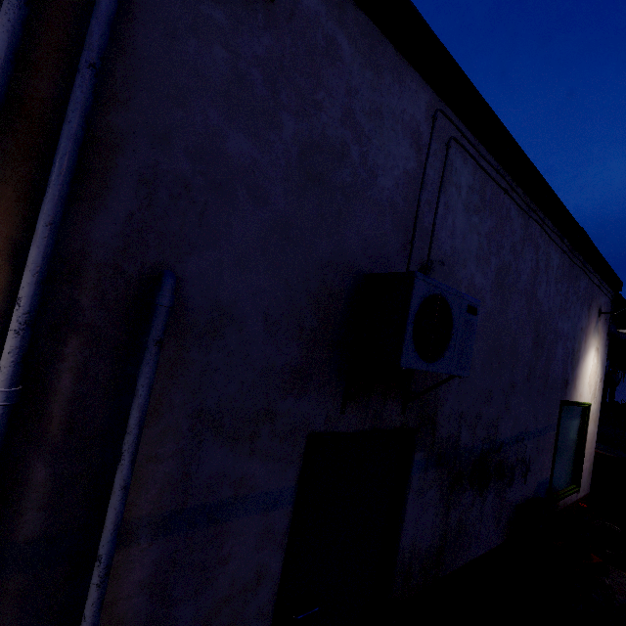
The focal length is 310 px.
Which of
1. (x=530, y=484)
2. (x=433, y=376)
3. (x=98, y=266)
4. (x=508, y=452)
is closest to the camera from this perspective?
(x=98, y=266)

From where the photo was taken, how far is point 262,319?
1654 millimetres

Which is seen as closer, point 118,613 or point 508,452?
point 118,613

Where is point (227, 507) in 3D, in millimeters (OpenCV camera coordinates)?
(-438, 993, 1601)

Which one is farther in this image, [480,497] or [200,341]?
[480,497]

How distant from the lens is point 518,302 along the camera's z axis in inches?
142

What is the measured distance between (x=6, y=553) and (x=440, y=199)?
3.12 m

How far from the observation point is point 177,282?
139cm

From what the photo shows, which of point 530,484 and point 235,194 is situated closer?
point 235,194

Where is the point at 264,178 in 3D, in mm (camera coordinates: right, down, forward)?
(-249, -692, 1611)

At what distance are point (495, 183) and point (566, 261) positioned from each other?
94.5 inches

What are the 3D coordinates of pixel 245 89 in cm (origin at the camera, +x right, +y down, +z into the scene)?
(-33, -109, 152)

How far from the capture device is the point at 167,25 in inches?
51.4

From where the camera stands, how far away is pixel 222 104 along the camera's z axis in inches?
57.5

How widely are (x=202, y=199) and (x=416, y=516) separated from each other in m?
2.88

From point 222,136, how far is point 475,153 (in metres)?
2.42

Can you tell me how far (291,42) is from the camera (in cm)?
166

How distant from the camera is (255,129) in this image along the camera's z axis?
157 cm

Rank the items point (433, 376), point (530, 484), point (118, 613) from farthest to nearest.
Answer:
point (530, 484), point (433, 376), point (118, 613)

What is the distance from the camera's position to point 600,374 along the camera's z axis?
6.10 m

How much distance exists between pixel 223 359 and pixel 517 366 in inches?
142

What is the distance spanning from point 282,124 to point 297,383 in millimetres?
1417

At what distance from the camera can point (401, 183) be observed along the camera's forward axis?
225 centimetres
